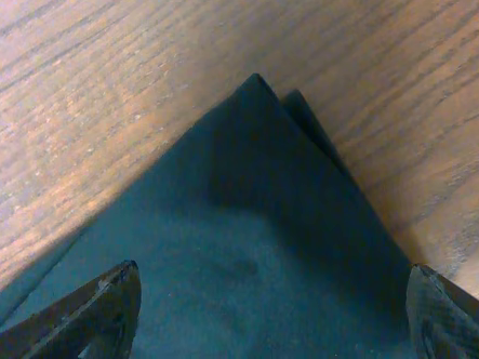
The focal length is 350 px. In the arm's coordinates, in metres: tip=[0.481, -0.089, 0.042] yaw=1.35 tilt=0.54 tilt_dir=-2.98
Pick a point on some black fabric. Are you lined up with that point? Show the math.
Black fabric: at (244, 224)
Going straight down, the gripper lands at: (298, 258)
Error right in the image ≈ -0.022 m
Error up in the image ≈ 0.013 m
Image right, in the arm's axes = (cos(yaw), sin(yaw)) = (cos(1.35), sin(1.35)) = (0.219, 0.976)
Image up, in the arm's axes = (-sin(yaw), cos(yaw)) = (-0.976, 0.219)
Move = error right × image right + error up × image up = -0.022 × (0.219, 0.976) + 0.013 × (-0.976, 0.219) = (-0.018, -0.019) m
Goal = tip + move = (0.481, -0.089) + (-0.018, -0.019) = (0.463, -0.108) m
Distance to move = √((-0.018)² + (-0.019)²) = 0.026 m
Lined up (within 0.02 m)? 0.026 ≥ 0.02, so no
